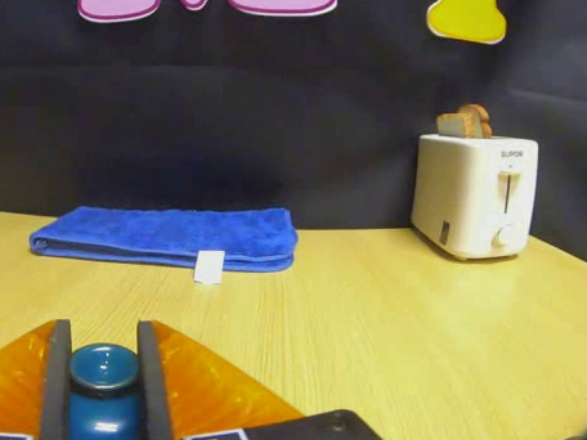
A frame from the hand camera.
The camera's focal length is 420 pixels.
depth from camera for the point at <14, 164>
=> about 60.6 cm
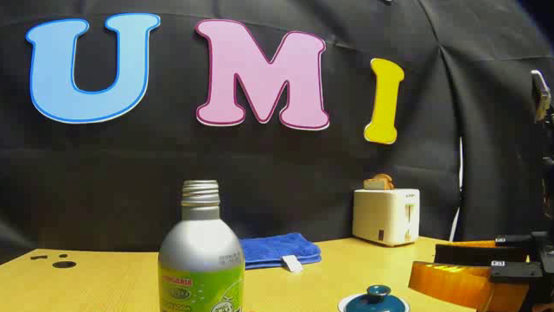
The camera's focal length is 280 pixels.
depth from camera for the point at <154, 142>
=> about 55.7 cm
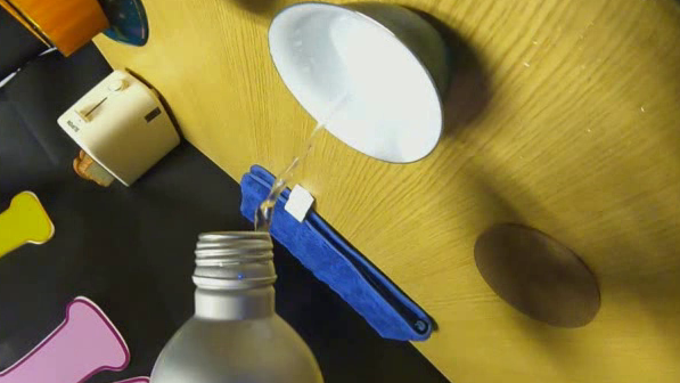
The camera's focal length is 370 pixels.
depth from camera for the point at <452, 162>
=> about 22.3 cm
